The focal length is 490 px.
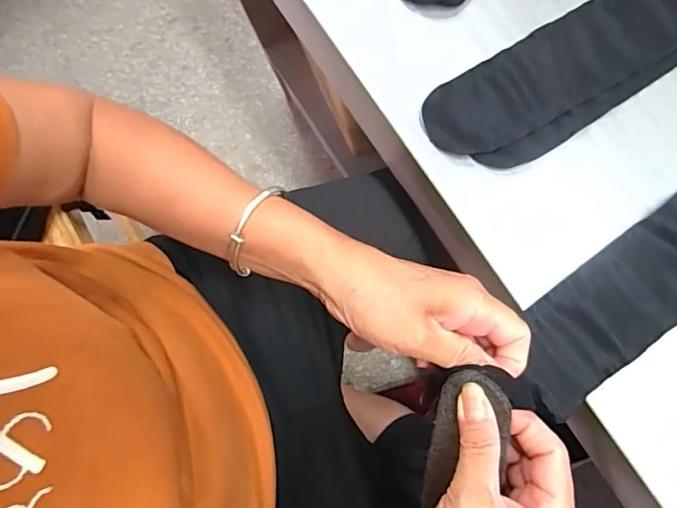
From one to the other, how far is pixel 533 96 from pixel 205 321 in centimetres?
31.4

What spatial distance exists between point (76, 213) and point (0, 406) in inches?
22.93

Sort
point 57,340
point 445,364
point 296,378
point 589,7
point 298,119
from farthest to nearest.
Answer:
point 298,119
point 296,378
point 589,7
point 445,364
point 57,340

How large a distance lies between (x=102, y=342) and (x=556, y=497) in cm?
25.1

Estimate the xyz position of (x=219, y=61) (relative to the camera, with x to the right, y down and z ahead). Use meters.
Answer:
(-0.279, -0.463, 1.206)

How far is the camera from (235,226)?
0.31 metres

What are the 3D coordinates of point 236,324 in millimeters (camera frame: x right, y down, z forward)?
(-91, 65, 472)

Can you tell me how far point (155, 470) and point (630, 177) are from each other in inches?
14.43

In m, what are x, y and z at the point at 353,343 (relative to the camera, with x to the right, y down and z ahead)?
(0.030, 0.150, 0.839)

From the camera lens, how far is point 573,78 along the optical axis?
352 millimetres

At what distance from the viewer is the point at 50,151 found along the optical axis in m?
0.31

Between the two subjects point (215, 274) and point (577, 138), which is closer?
point (577, 138)

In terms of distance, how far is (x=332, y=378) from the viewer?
1.563 feet

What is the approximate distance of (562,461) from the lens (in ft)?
0.84

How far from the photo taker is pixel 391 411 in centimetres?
67.1

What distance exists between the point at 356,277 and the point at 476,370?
8.6 cm

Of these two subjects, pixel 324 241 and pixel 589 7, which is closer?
pixel 324 241

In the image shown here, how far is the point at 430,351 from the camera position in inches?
10.82

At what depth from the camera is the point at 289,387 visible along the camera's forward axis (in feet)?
1.51

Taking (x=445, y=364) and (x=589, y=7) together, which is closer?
(x=445, y=364)

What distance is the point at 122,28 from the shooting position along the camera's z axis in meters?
1.24

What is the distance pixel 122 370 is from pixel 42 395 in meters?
0.04

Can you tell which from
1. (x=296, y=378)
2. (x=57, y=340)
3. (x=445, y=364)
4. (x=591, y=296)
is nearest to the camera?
(x=57, y=340)
